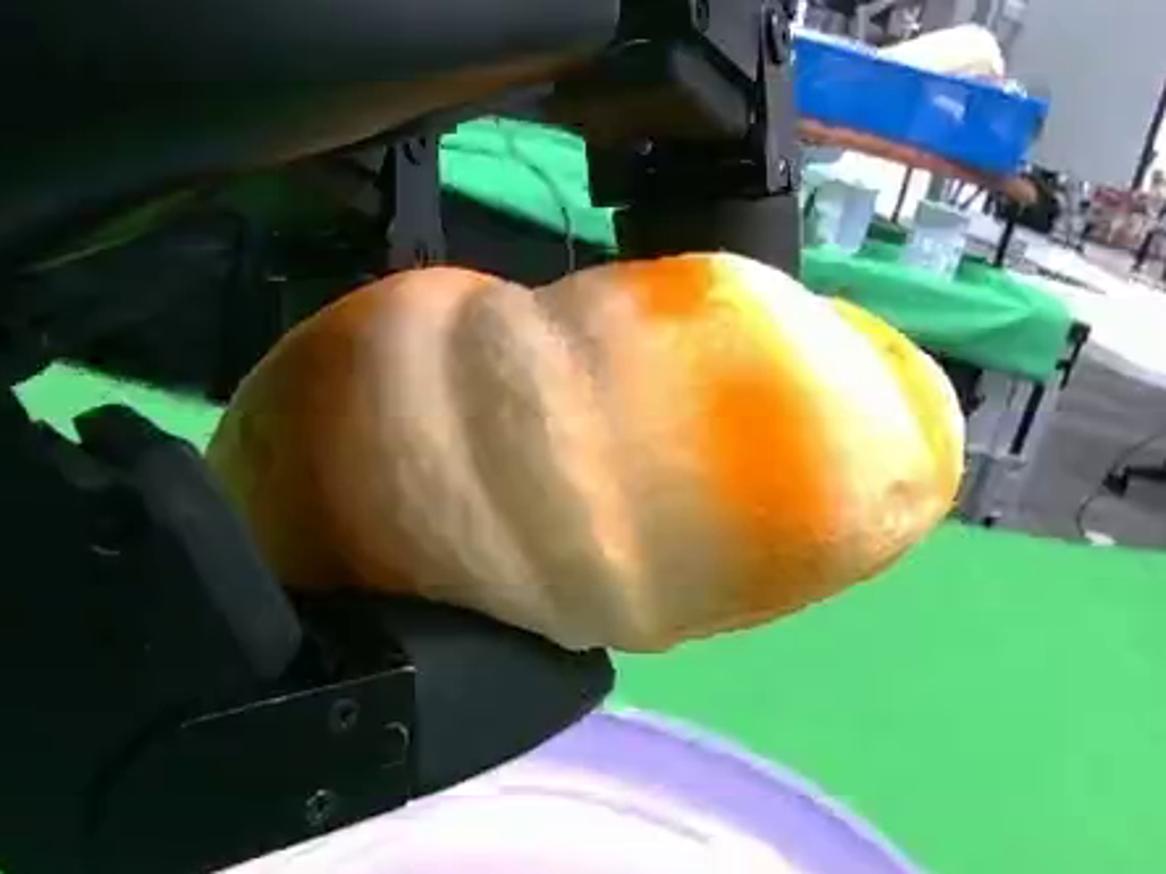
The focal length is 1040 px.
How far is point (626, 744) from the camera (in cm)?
28.1
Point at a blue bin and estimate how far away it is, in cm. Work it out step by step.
Location: (915, 98)
Endpoints: (901, 143), (921, 69)
Apparent span = √((921 - 901)² + (143 - 69)²) = 77 px
Actual span ≈ 6.7 cm
Depth = focal length × actual span / apparent span = 1040 × 6.7 / 77 = 90.5 cm
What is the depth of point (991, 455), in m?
0.906
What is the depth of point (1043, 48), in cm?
128.0
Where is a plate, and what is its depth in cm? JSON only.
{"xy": [576, 859], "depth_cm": 25.7}
